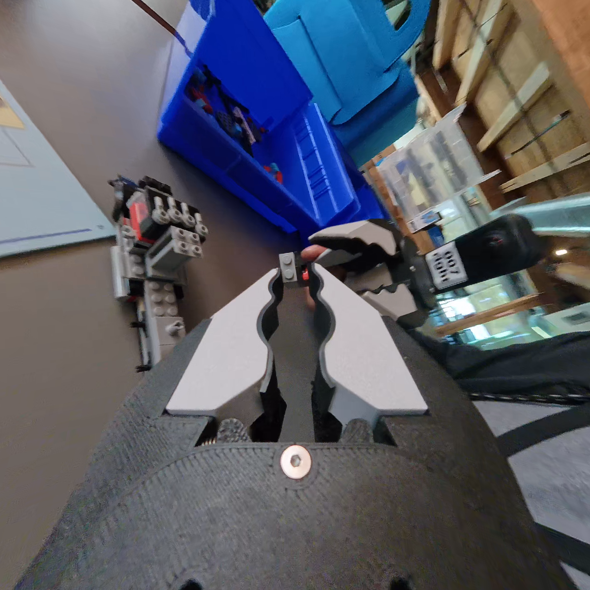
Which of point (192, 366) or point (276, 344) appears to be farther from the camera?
point (276, 344)

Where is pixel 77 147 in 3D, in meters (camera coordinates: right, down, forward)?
(-0.140, -0.095, 0.160)

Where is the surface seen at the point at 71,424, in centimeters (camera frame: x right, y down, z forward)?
(-9.5, 5.5, 10.5)

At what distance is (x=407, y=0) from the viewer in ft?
15.134

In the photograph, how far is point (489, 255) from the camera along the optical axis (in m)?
0.205

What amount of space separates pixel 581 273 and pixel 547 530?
6802mm

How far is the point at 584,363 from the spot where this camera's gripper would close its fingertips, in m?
0.306

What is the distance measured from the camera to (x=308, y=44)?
1.585 ft

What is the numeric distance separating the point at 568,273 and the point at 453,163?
543.4cm

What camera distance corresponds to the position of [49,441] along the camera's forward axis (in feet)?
0.323

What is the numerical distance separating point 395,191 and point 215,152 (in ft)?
5.195

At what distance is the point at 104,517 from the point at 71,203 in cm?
16.4

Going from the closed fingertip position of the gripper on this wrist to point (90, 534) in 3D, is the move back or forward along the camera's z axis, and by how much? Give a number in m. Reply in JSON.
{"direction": "back", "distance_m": 0.111}

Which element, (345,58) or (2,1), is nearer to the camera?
(2,1)

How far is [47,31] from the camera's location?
0.589 feet

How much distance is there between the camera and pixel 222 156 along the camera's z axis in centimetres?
22.8

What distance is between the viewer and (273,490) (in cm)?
4.6

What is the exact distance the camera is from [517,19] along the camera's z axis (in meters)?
3.662

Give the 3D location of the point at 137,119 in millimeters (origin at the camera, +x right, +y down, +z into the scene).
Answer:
(-137, -152, 215)

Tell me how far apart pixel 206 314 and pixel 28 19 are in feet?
0.774

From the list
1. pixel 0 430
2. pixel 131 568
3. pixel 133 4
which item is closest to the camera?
pixel 131 568

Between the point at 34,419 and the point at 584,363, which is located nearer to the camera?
the point at 34,419

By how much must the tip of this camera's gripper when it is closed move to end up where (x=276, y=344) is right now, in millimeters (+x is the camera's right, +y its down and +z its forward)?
(-18, 63, 82)

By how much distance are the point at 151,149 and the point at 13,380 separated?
197 millimetres

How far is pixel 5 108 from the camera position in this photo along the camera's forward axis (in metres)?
0.135

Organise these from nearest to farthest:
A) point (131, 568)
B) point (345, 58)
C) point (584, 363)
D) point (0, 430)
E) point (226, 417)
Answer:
point (131, 568) → point (226, 417) → point (0, 430) → point (584, 363) → point (345, 58)

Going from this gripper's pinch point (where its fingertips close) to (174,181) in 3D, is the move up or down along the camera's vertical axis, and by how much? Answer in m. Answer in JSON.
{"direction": "up", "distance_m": 0.084}
